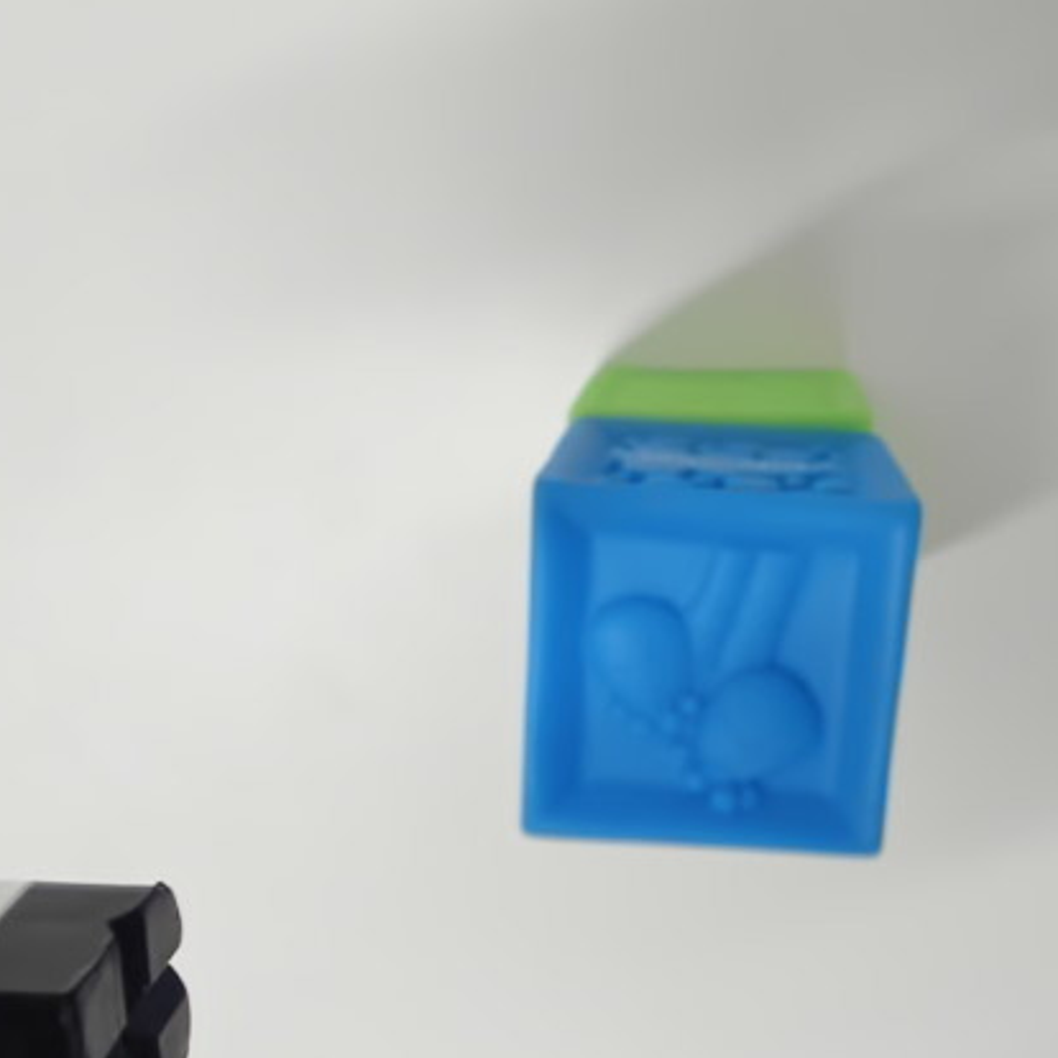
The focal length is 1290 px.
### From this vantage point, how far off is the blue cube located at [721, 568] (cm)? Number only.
18

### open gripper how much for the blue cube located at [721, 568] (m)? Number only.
0.05

